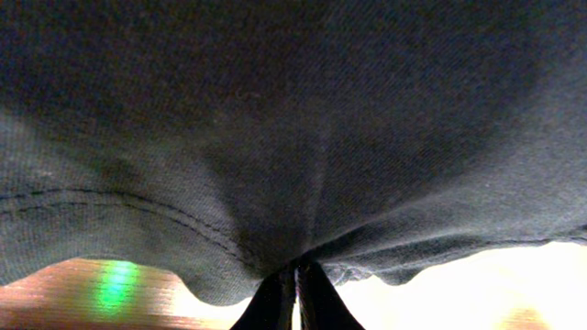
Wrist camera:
- greater camera distance (point (372,302), point (39,304)): Point (372,302)
- greater camera distance (point (371,313), point (86,306)): Point (371,313)
- greater camera distance (point (308,287), point (260,270)): Point (260,270)
- estimated depth of point (57,277): 4 inches
